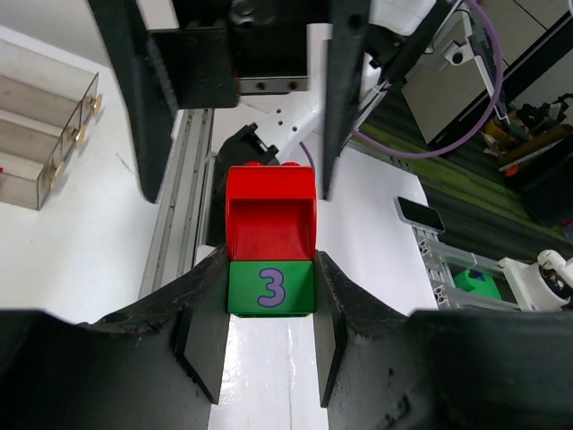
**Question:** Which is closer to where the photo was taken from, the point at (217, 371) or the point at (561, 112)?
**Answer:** The point at (217, 371) is nearer.

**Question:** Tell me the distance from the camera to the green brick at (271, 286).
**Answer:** It's 13.0 cm away.

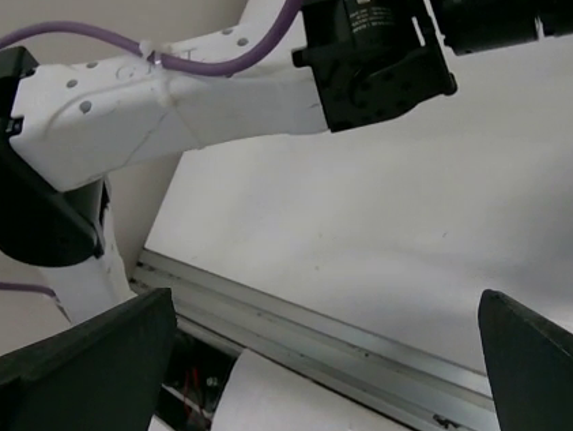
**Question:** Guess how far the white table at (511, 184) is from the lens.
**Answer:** It's roughly 45.8 cm from the lens.

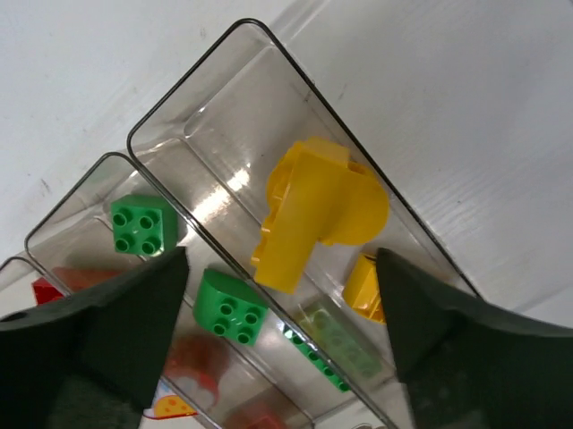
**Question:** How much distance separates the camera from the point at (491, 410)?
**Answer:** Around 6.6 cm.

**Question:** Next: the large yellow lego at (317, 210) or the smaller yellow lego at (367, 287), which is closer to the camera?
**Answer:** The large yellow lego is nearer the lens.

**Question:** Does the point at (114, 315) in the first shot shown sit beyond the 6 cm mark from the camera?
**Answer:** Yep.

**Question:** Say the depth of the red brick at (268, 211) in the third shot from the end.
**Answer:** Roughly 13.9 cm.

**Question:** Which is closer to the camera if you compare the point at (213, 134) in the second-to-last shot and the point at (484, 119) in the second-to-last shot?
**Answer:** Pretty sure it's the point at (213, 134) in the second-to-last shot.

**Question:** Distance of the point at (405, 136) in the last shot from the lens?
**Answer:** The camera is 19.4 cm from the point at (405, 136) in the last shot.

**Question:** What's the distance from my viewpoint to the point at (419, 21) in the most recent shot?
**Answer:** The depth is 17.6 cm.

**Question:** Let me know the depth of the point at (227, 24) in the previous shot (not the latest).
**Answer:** It's roughly 101.4 cm from the lens.

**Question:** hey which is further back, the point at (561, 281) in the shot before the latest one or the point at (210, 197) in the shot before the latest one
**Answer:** The point at (210, 197) in the shot before the latest one lies farther out.

